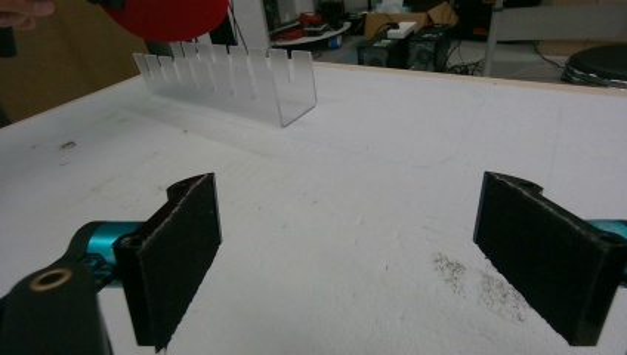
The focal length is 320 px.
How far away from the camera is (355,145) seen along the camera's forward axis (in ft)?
1.033

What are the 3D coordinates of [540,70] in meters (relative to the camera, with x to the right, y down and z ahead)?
(1.333, -0.627, 1.871)

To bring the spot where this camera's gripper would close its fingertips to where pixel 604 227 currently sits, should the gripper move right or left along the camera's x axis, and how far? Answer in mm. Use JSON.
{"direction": "right", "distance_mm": 55}

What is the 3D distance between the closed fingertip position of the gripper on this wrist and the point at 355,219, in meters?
0.127

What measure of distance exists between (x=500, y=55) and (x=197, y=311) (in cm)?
252.8

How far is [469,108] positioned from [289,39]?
9.125 feet

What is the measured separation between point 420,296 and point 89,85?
6.553 ft

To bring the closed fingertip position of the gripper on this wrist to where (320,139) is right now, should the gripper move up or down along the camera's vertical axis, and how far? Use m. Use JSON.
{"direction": "up", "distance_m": 0.045}

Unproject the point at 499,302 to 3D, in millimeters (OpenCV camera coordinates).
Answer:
(100, 67, 171)

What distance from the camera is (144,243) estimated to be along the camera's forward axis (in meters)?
0.064

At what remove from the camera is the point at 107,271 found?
6.6cm

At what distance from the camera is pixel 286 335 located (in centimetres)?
17.2

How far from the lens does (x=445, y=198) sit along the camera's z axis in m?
0.240

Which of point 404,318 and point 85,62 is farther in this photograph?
point 85,62

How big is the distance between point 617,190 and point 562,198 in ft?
0.127

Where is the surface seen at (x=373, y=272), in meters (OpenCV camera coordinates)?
(0.037, 0.059, 0.196)

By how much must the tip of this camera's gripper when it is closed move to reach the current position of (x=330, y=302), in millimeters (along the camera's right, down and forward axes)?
(1, 66, 72)

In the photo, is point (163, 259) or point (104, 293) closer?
point (163, 259)

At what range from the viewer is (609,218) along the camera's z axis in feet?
0.675

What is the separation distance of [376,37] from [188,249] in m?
1.806

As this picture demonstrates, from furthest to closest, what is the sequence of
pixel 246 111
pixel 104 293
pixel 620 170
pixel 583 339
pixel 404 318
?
pixel 246 111, pixel 620 170, pixel 104 293, pixel 404 318, pixel 583 339

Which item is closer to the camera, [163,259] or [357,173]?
[163,259]

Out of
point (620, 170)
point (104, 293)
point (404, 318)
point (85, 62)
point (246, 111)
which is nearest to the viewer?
point (404, 318)

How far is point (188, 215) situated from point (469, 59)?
97.46 inches

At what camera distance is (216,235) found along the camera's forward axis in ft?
0.326

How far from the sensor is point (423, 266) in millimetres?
195

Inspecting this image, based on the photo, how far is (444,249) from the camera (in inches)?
8.00
